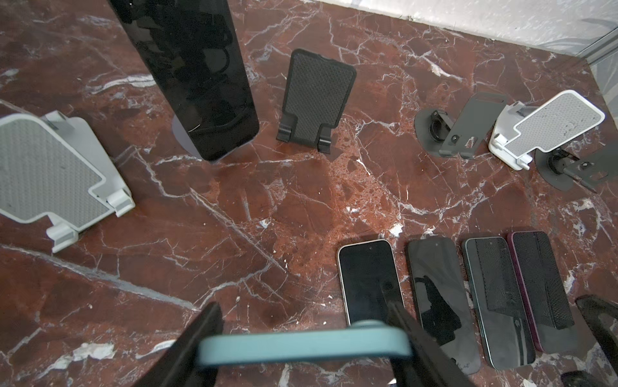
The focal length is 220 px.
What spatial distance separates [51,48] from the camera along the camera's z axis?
0.258 meters

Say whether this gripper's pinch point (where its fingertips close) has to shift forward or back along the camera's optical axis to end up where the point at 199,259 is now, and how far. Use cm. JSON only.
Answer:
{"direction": "forward", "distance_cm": 13.8}

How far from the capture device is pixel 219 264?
0.235 metres

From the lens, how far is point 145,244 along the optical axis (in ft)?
0.740

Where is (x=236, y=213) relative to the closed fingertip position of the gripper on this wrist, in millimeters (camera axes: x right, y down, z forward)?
(-82, -28, 158)

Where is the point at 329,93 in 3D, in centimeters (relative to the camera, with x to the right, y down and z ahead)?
(2.3, -10.0, 23.3)

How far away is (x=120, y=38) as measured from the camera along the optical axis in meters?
0.280

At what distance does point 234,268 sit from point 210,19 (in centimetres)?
21.1

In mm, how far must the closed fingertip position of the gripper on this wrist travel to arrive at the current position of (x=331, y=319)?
172

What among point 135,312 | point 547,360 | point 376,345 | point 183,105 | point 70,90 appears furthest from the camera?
point 547,360

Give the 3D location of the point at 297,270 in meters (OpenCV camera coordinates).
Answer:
(-0.012, 0.084, 0.250)

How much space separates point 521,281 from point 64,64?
64.0 centimetres

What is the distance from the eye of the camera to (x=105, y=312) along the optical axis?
204 mm

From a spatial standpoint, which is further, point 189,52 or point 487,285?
point 487,285

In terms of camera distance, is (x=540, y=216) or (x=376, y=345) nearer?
(x=376, y=345)

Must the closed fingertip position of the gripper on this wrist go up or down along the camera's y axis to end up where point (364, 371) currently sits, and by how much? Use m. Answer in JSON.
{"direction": "down", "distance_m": 0.130}

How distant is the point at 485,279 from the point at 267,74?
0.399 m

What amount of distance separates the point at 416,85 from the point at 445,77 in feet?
0.228

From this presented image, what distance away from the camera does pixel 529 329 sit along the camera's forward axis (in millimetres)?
285

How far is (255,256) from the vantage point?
0.244m

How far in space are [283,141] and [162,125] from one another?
0.146 metres

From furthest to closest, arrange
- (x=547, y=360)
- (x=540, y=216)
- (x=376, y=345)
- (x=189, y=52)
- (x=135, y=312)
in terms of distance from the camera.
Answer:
1. (x=540, y=216)
2. (x=547, y=360)
3. (x=135, y=312)
4. (x=189, y=52)
5. (x=376, y=345)

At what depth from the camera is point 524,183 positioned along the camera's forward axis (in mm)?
361

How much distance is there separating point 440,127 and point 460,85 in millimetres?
115

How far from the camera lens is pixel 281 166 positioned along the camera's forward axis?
0.279 m

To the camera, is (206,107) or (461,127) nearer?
(206,107)

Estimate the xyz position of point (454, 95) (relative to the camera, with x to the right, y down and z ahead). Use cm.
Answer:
(25.9, -16.0, 38.2)
